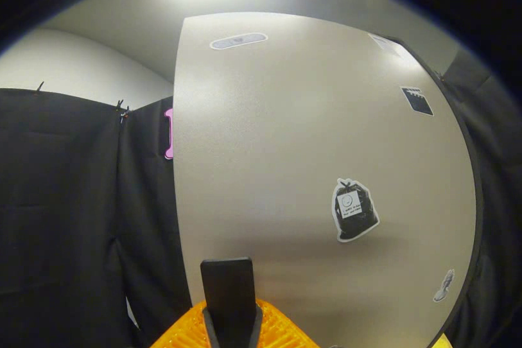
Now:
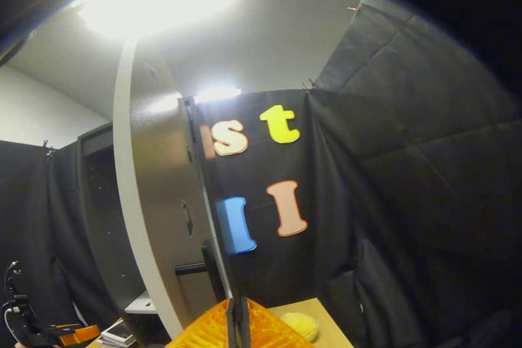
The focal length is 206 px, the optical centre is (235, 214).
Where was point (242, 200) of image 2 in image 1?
hidden
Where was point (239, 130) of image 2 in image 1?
hidden
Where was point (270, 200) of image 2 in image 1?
hidden
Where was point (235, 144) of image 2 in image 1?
hidden
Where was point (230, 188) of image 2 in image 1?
hidden
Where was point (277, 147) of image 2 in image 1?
hidden
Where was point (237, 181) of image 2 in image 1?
hidden
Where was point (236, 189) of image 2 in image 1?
hidden
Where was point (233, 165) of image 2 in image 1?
hidden
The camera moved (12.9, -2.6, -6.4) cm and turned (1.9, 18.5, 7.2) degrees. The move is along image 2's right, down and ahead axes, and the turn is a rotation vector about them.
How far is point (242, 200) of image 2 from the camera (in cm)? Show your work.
Match in image 1: hidden, so can't triangulate
Depth ~ 100.1 cm
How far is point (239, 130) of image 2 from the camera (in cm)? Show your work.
Match in image 1: hidden, so can't triangulate
Depth ~ 104.1 cm
